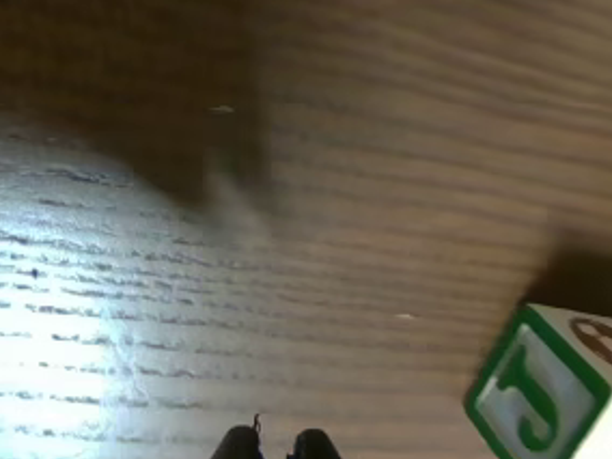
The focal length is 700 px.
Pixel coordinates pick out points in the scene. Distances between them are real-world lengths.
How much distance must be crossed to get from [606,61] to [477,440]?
0.295 ft

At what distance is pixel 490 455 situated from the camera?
0.171 metres

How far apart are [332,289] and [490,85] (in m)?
0.046

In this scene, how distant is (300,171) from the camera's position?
0.116 meters

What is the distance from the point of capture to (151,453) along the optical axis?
134 millimetres

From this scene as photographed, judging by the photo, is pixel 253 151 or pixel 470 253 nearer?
pixel 253 151

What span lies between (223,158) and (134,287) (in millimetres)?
27

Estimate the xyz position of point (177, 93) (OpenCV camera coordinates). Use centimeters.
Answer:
(-1.9, -2.0, 10.3)

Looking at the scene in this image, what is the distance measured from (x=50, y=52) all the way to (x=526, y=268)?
0.329 ft

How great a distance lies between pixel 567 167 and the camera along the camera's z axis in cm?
13.6

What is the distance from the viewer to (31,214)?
0.104 meters

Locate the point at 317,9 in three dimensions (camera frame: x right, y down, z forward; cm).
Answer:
(0.2, -3.3, 10.4)

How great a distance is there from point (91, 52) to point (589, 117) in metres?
0.090

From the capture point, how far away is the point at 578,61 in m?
0.125

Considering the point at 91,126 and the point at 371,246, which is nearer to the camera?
the point at 91,126

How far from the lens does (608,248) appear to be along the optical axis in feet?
0.494

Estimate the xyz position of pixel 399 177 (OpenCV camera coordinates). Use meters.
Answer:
(0.016, -0.009, 0.124)

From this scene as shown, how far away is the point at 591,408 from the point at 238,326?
66mm

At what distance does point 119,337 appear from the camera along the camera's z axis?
0.391 ft

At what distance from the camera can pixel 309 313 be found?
13.1 centimetres

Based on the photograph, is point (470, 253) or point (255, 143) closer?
point (255, 143)
